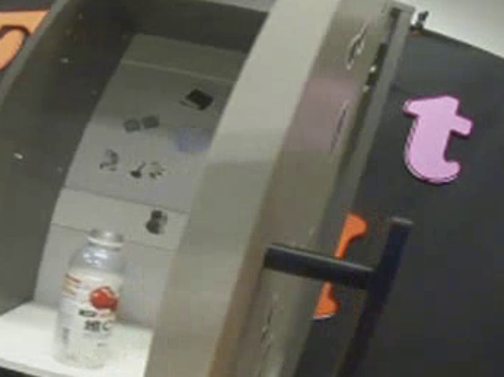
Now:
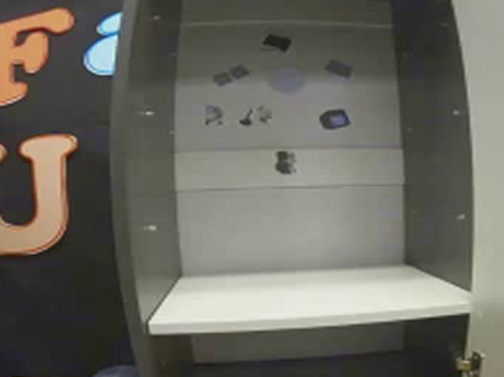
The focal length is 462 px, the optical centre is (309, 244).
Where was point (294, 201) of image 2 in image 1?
[152, 261]
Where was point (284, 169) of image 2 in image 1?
[153, 228]
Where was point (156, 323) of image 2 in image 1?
out of view
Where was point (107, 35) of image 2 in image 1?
hidden
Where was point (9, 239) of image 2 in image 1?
out of view
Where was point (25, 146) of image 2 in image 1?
out of view
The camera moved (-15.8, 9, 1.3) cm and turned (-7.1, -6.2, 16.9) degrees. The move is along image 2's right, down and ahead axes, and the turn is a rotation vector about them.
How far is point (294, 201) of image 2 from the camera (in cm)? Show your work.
In image 1: (152, 261)
Lens distortion: too large to triangulate
Depth by eye ≈ 80.1 cm
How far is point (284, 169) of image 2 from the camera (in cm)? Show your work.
In image 1: (153, 228)
Lens distortion: too large to triangulate
Depth by eye ≈ 79.4 cm
